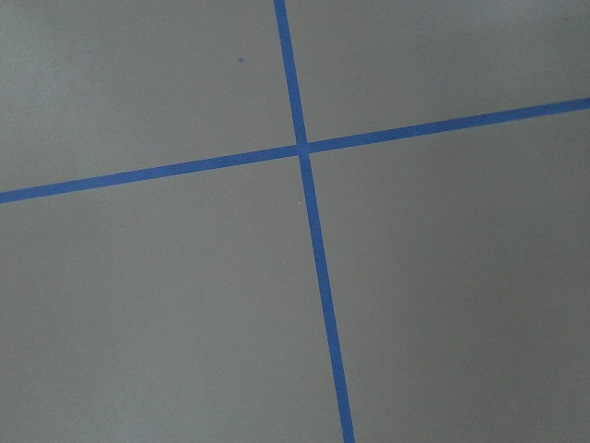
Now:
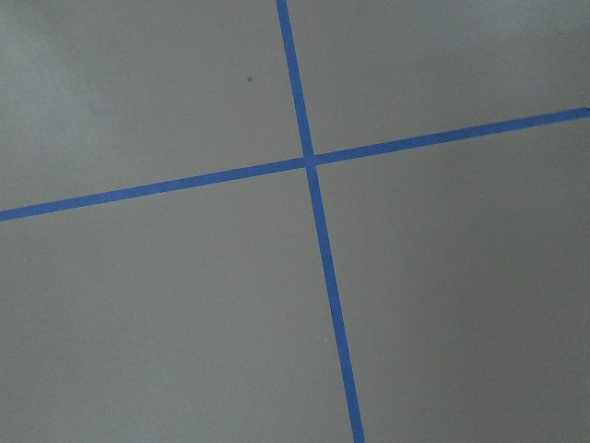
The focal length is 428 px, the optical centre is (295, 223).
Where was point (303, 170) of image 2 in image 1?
[296, 158]
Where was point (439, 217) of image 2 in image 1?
[436, 210]
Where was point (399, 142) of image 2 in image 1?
[397, 131]
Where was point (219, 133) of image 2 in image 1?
[208, 117]
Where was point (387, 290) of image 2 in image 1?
[381, 284]
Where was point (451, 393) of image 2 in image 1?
[444, 391]
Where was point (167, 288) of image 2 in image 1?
[152, 279]
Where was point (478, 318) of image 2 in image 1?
[474, 315]
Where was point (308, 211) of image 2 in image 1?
[300, 202]
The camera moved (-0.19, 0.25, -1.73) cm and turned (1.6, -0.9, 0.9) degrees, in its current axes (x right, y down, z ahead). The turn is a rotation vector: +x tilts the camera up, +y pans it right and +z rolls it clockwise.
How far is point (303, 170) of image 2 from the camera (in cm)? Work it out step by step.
Same point in image 1: (296, 158)
Lens distortion: small
Without the rotation = (296, 158) rotated by (-1.6, 0.9, -0.9) degrees = (302, 170)
Parallax in x = 302 - 303 = -1 px, too small to triangulate
Depth ~ 40.7 cm
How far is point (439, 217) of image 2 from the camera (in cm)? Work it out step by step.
Same point in image 1: (436, 210)
Lens distortion: small
Without the rotation = (436, 210) rotated by (-1.6, 0.9, -0.9) degrees = (443, 220)
Parallax in x = 443 - 439 = 4 px, too small to triangulate
Depth ~ 39.9 cm
